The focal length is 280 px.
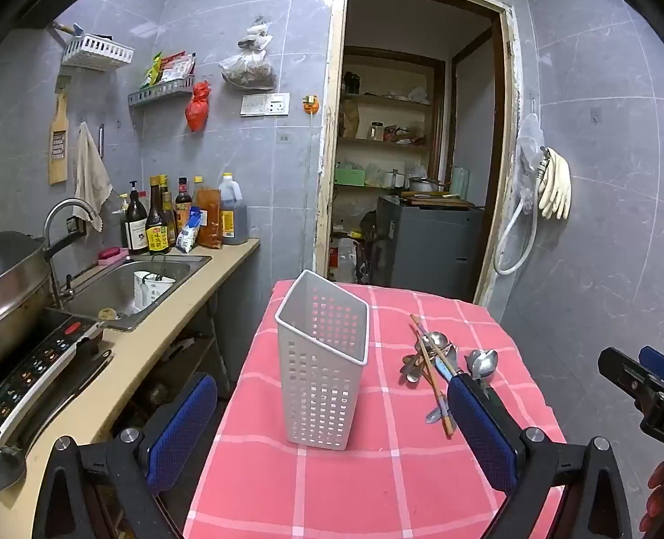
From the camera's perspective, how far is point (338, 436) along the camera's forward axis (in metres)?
0.253

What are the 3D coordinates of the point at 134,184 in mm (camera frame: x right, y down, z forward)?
(-682, -317, 762)

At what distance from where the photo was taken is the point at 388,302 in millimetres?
574

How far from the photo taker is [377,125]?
6.682 ft

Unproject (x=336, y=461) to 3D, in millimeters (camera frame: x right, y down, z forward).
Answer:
(5, 208, 251)

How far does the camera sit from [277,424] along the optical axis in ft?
0.943

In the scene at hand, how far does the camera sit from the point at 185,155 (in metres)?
0.908

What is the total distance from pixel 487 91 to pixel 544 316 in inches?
51.63

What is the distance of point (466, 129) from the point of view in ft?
5.180

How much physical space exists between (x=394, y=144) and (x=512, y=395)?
2120mm

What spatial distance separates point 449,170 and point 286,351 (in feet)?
6.841

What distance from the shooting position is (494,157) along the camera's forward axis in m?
0.973

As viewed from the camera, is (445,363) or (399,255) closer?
(445,363)

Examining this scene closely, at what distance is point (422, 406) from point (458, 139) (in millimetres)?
1970

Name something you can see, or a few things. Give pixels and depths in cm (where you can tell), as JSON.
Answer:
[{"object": "white perforated utensil holder", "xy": [322, 366], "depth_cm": 22.0}, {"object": "induction cooker", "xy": [33, 370]}, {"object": "counter", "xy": [164, 334], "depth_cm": 43.0}, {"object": "open doorway", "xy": [418, 162], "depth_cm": 213.8}, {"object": "sink", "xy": [128, 284], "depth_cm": 74.3}, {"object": "wok", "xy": [6, 293]}]

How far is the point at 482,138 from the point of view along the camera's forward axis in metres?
1.380

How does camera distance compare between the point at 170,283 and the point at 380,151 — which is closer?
the point at 170,283

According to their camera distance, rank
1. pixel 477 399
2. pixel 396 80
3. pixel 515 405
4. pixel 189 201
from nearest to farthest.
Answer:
pixel 477 399 < pixel 515 405 < pixel 189 201 < pixel 396 80
